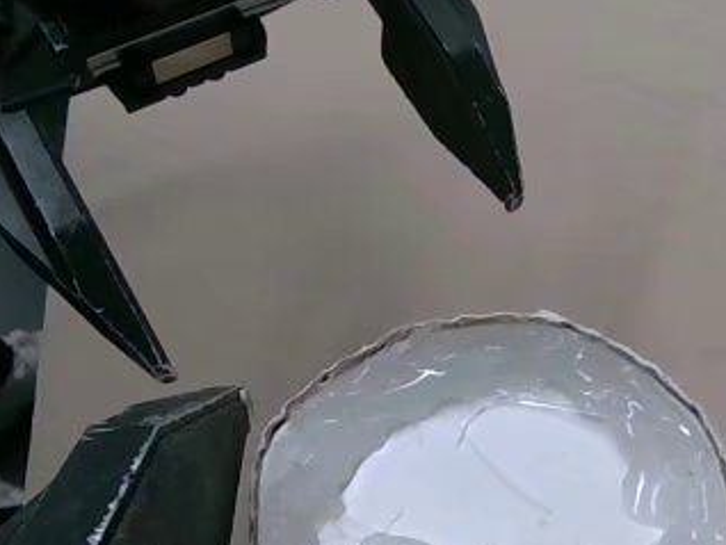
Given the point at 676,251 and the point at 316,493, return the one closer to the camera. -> point at 316,493
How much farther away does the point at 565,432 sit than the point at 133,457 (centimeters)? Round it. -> 4
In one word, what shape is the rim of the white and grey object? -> Round
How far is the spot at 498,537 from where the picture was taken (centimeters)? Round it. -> 11
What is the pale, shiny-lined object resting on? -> A plain beige-brown surface
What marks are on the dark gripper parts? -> The dark parts have pale scuffs and worn, scratched edges.
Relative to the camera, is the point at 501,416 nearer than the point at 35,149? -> yep
